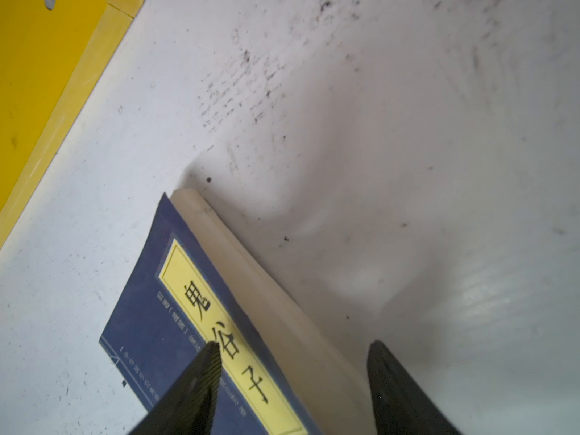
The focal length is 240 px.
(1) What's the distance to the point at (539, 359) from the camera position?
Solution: 0.082 m
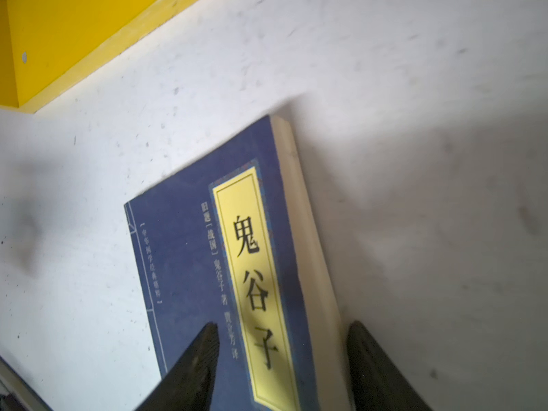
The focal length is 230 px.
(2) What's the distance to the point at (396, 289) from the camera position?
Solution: 0.088 m
